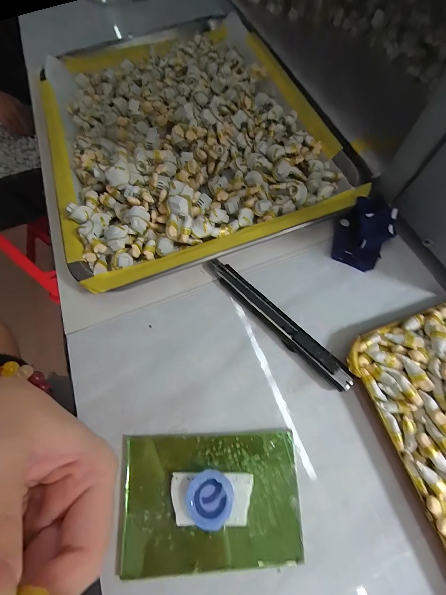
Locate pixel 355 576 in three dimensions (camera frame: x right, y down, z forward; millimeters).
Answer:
(72, 152, 139)

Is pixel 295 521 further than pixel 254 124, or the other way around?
pixel 254 124

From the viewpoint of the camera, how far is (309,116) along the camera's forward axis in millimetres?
253

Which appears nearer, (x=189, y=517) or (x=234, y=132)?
(x=189, y=517)

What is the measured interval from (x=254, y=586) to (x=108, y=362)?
15.7cm

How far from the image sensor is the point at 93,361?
0.612 ft

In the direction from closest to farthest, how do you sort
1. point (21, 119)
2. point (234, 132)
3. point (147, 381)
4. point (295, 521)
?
point (295, 521) → point (147, 381) → point (234, 132) → point (21, 119)

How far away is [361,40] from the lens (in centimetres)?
30.4

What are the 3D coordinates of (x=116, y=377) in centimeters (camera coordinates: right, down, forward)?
(-7.6, 5.7, 18.3)

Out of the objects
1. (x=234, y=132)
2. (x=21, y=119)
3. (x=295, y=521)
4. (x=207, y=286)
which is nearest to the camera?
(x=295, y=521)

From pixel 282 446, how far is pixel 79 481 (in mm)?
113

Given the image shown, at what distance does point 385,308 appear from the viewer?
19.4cm

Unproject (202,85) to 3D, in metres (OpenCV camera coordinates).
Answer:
(-0.023, -0.239, 0.288)

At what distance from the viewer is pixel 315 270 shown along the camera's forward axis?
208 mm

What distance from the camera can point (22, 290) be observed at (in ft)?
3.113

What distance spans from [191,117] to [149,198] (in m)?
0.091

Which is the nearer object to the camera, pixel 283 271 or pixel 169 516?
pixel 169 516

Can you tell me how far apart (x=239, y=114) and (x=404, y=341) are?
257 mm

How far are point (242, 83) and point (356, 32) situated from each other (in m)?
0.162

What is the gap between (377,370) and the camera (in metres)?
0.164

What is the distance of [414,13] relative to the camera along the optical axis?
281 millimetres

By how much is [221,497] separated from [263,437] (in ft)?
0.134

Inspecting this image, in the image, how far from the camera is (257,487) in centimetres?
15.3
